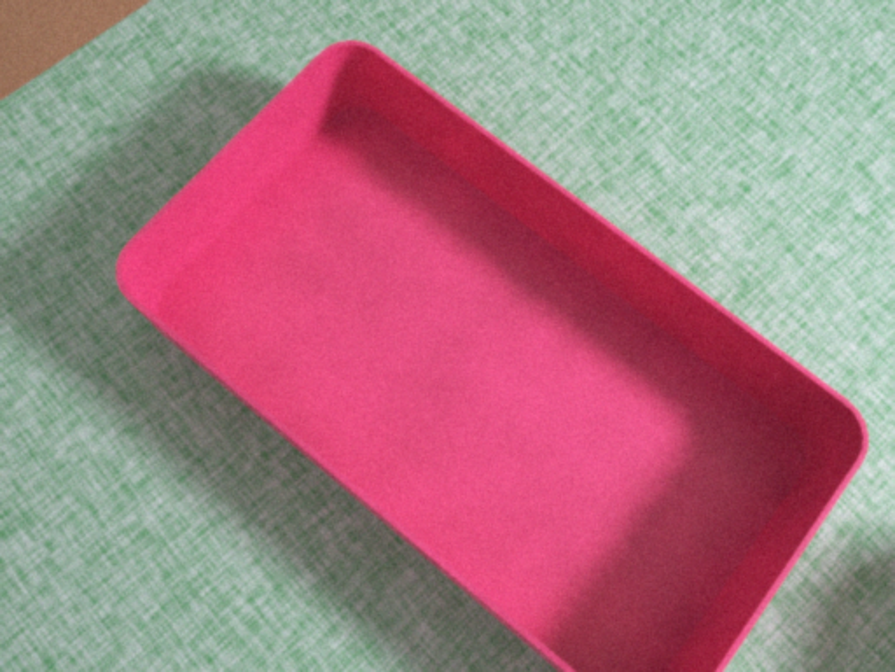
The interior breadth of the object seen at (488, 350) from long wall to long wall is 154 millimetres.
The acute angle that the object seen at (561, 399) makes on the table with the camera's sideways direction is 39 deg.
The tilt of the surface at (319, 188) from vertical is 90 deg.
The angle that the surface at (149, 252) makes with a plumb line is 0 deg.
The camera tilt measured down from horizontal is 74 deg.
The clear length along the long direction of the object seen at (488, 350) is 288 millimetres.
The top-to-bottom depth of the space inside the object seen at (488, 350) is 53 millimetres.
